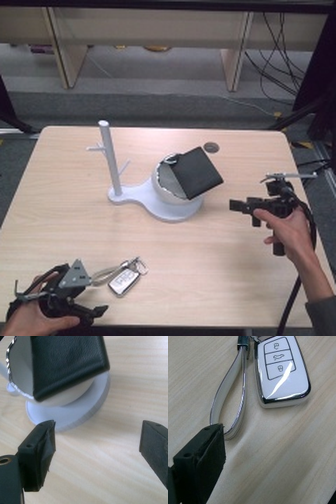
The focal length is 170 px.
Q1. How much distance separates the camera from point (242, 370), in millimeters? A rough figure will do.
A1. 150 mm

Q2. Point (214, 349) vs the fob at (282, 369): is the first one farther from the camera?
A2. yes

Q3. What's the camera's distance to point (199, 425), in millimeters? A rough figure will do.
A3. 136 mm

